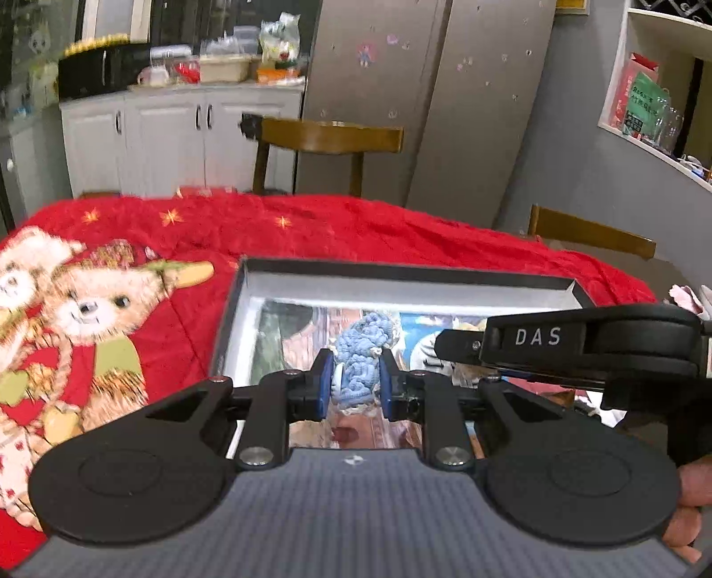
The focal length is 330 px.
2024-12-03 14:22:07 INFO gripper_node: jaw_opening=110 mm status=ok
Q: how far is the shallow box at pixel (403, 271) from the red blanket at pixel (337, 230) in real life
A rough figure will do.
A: 127 millimeters
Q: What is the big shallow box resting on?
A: It is resting on a red cloth decorated with teddy bears.
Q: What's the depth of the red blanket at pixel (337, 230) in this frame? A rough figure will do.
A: 369 millimeters
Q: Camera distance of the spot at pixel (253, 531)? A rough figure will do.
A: 40 millimeters
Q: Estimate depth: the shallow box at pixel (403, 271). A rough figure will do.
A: 268 millimeters
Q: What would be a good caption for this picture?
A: A black gripper holds a fuzzy light-blue object over a box on a festive teddy bear cloth.
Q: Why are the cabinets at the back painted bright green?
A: They're white, not green.
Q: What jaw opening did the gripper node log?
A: 110 mm
